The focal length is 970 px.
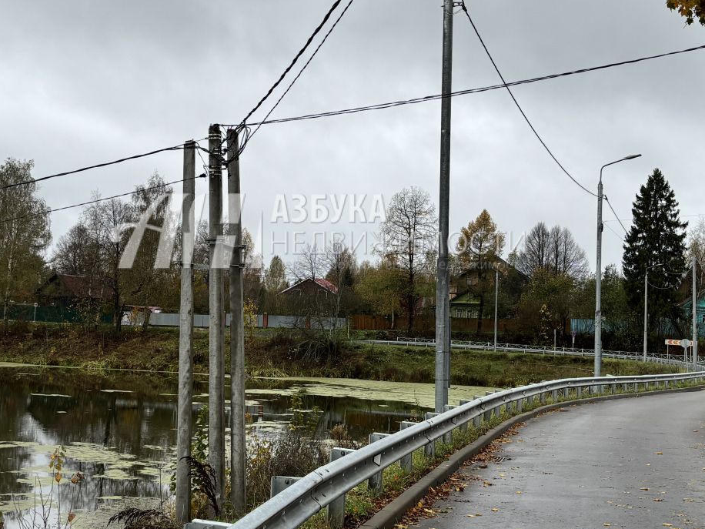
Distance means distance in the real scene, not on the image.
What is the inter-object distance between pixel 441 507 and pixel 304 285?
6394cm

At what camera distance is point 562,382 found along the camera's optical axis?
3015cm

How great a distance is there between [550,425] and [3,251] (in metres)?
59.3

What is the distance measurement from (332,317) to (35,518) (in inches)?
2131

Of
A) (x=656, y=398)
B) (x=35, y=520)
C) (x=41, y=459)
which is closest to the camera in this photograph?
(x=35, y=520)

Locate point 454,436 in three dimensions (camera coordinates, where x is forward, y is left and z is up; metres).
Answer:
(16.58, -1.70, -2.88)

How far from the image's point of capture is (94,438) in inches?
1028

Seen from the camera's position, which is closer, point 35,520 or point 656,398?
point 35,520

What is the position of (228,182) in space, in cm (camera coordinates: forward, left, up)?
(1523, 195, 129)

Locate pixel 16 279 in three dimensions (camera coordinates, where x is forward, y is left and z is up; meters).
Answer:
(72.82, 25.45, -1.09)

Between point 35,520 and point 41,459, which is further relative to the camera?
point 41,459

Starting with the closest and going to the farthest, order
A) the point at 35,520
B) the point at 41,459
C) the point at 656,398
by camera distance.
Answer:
the point at 35,520, the point at 41,459, the point at 656,398

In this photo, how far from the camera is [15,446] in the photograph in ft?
77.7

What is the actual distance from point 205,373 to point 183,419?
34684 mm

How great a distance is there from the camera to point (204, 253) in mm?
16173

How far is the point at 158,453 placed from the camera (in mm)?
23008

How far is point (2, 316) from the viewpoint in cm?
7839

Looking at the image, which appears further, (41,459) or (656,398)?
(656,398)

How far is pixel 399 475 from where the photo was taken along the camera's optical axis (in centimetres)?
1208

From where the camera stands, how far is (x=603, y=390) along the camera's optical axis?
35170 mm

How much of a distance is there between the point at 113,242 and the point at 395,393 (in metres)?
30.7

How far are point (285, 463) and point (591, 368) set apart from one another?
49.3m

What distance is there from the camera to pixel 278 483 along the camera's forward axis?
7.65m
